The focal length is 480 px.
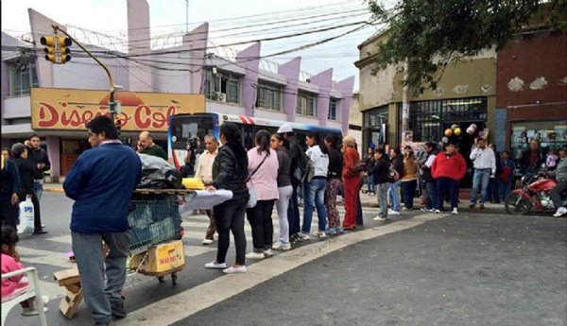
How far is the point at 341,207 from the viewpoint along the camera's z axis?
45.3 feet

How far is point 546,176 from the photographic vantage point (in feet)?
40.1

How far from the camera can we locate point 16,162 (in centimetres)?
846

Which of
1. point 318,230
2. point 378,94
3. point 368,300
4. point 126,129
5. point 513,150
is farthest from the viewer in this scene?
point 126,129

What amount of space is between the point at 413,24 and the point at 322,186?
155 inches

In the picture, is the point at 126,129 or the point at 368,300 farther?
the point at 126,129

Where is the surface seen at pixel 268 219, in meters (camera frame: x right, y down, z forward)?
(-0.22, 0.84, 7.08)

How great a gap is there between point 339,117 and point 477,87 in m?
34.8

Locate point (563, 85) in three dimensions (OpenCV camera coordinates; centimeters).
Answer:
(800, -221, 1365)

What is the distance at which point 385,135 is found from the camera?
17.5 metres

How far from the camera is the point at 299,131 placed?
2445 centimetres

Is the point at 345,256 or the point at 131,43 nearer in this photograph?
the point at 345,256

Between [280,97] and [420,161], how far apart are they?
28433 millimetres

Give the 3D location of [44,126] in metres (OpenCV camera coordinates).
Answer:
(-13.40, -2.07, 26.83)

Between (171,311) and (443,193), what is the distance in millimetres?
9170

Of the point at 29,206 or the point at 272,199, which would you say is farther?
the point at 29,206

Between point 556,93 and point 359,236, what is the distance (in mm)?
8865

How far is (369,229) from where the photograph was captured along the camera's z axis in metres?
9.59

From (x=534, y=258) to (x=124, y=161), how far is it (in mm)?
5912

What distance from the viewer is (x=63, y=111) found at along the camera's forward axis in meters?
26.9

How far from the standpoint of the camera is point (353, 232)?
30.0 ft

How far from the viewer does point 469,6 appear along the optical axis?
918 centimetres

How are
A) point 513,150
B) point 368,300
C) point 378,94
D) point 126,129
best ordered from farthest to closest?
point 126,129, point 378,94, point 513,150, point 368,300
